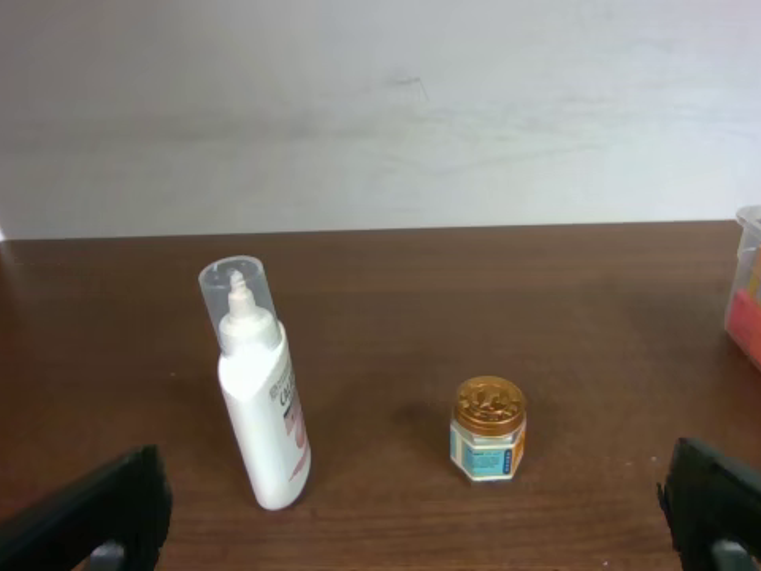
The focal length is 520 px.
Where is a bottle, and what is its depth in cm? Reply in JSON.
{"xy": [256, 370], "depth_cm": 24.0}
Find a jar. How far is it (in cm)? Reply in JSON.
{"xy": [489, 414], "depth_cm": 28.1}
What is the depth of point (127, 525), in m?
0.082
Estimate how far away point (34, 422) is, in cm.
36.0
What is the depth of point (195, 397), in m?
0.376
